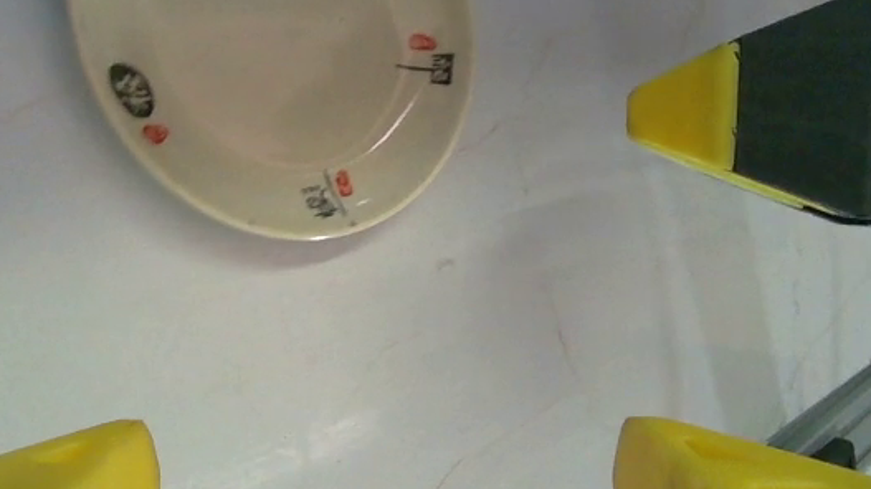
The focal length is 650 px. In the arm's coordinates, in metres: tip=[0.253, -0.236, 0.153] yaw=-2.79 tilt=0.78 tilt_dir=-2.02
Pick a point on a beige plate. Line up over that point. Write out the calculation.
Beige plate: at (271, 22)
Where the gripper would land: (138, 345)
Error right in the image ≈ 0.043 m
Error up in the image ≈ 0.110 m
Image right, in the arm's axes = (cos(yaw), sin(yaw)) = (cos(-2.79), sin(-2.79)) = (-0.939, -0.344)
Image up, in the arm's axes = (-sin(yaw), cos(yaw)) = (0.344, -0.939)
Move = error right × image right + error up × image up = 0.043 × (-0.939, -0.344) + 0.110 × (0.344, -0.939) = (-0.003, -0.118) m
Target = tip + move = (0.253, -0.236) + (-0.003, -0.118) = (0.250, -0.354) m
Length of the move = √((-0.003)² + (-0.118)²) = 0.118 m
Lined up before the move (within 0.02 m)? 0.118 ≥ 0.02, so no
